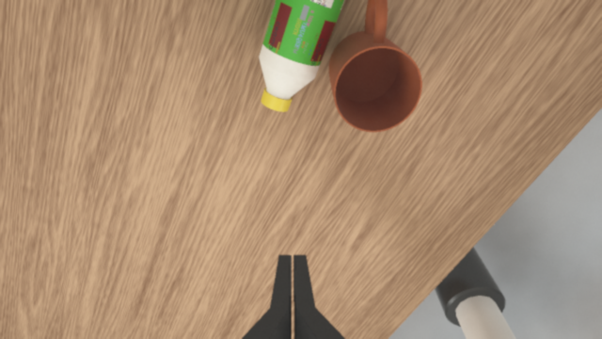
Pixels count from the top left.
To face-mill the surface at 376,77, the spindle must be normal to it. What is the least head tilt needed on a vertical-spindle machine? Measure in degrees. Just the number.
0
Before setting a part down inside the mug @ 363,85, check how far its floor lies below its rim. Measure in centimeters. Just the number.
7.7
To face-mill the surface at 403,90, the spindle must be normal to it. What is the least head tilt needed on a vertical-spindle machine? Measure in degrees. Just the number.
89
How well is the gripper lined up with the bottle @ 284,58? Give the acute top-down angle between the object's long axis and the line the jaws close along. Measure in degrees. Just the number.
71
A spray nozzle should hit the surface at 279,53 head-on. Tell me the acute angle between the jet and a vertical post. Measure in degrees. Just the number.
24
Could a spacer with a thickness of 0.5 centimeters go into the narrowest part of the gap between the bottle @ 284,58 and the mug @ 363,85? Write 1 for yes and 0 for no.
1
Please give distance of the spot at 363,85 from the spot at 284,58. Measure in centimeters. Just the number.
10.3
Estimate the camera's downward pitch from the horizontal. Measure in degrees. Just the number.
60
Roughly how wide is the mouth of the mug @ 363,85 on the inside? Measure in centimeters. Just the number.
7.3
